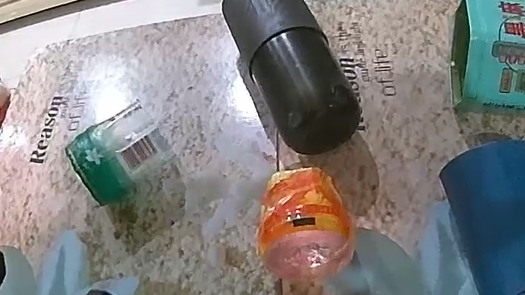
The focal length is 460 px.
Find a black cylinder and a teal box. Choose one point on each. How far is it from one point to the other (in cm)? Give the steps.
Black cylinder: pixel (279, 39), depth ~ 35.9 cm
Teal box: pixel (511, 42), depth ~ 31.4 cm
Difference across the image ~ 17.6 cm
Depth difference = 35.9 - 31.4 = 4.5 cm
Total distance = sqrt(difference across the image**2 + depth difference**2) = sqrt(17.6**2 + 4.5**2) = 18.2 cm
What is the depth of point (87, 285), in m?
0.329
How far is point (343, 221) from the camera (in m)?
0.292
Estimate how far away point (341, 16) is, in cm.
47.5
